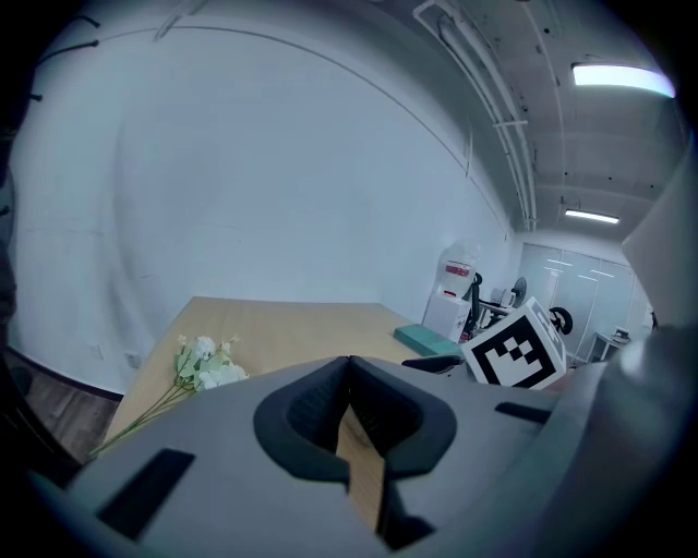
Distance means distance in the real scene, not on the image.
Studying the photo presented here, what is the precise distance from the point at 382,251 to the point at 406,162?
67.8cm

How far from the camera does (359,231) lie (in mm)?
945

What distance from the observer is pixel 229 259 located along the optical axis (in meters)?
0.635

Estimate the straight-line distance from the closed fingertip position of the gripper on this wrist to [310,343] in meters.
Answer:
0.435

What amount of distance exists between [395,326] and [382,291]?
1.267ft

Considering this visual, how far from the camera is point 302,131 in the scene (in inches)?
25.35

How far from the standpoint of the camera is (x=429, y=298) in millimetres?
1511

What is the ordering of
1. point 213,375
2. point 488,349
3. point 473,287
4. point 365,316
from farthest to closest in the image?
point 473,287 > point 365,316 > point 213,375 > point 488,349

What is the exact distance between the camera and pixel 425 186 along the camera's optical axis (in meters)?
1.158

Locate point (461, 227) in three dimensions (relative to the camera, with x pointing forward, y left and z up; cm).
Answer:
(159.3, -124.3, 56.1)

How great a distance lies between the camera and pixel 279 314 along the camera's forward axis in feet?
2.109

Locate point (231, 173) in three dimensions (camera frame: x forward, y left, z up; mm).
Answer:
(551, 510, 448)

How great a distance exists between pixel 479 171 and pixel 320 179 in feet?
7.574

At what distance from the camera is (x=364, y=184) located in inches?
35.09

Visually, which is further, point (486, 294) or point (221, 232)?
point (486, 294)

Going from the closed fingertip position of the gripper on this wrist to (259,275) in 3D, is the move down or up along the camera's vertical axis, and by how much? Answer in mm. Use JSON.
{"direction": "up", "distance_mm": 64}

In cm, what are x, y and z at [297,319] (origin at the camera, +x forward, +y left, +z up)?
(63.6, 21.3, -17.1)

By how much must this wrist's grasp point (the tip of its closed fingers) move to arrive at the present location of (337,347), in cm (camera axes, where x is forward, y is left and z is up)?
(39.9, 4.9, -17.3)

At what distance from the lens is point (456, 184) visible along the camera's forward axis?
139.1 cm

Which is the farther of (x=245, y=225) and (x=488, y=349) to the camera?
(x=245, y=225)

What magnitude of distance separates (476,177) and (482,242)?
0.944 metres

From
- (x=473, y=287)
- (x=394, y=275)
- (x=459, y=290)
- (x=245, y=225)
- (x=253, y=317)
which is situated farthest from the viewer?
(x=473, y=287)

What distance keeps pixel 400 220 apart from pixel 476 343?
1.111 m

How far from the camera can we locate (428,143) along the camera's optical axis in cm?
107.9

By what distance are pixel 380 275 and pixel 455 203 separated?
1188 millimetres

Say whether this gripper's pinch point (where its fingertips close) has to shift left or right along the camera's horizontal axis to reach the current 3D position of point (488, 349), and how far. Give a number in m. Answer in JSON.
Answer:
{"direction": "right", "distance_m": 0.104}

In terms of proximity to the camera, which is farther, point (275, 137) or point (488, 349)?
point (275, 137)
